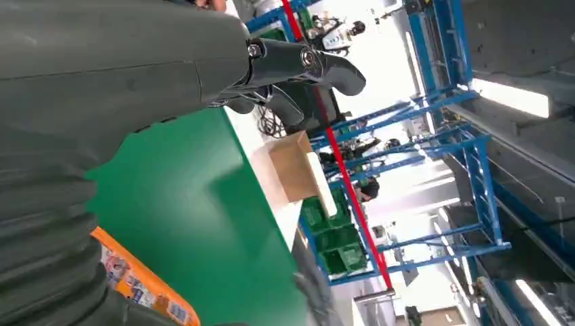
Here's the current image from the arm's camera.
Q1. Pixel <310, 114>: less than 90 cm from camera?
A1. no

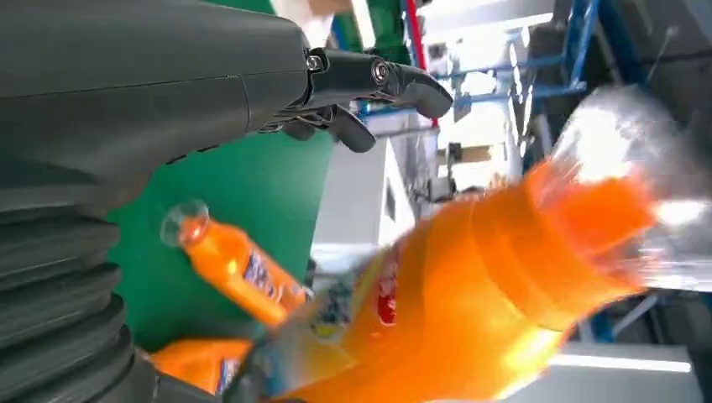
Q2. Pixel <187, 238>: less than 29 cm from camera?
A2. no

